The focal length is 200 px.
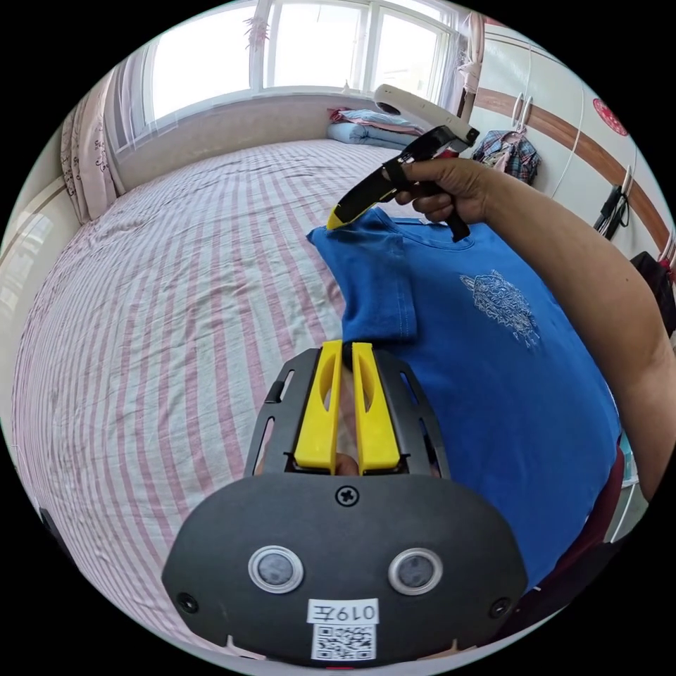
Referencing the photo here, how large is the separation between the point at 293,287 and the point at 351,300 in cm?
12.2

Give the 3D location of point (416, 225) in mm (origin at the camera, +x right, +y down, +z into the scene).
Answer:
(224, -343, 497)

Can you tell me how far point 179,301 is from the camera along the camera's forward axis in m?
0.33

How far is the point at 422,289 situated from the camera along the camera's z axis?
363mm

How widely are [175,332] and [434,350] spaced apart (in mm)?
467

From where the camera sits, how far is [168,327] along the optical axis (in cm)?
30.2

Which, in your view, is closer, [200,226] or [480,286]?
[480,286]

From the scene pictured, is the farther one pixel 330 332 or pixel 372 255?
pixel 372 255

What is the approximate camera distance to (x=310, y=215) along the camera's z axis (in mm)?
513

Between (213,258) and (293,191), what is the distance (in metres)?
0.43

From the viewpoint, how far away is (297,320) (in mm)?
335

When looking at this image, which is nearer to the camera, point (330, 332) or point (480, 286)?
point (330, 332)

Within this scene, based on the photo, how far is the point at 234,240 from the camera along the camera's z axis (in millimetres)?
443

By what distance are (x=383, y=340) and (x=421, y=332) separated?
77 millimetres

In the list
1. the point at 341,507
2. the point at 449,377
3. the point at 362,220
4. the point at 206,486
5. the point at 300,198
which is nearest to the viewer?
the point at 341,507

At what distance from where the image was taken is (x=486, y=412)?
0.25 meters

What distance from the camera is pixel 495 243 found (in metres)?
0.52

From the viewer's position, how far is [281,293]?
361 mm

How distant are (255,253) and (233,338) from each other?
0.773 ft

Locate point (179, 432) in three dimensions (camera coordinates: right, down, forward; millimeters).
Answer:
(-237, 132, 217)

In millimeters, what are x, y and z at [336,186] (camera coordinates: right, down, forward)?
(-11, -597, 624)

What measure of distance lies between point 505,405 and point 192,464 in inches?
19.60

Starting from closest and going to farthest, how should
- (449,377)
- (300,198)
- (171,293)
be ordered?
(449,377)
(171,293)
(300,198)
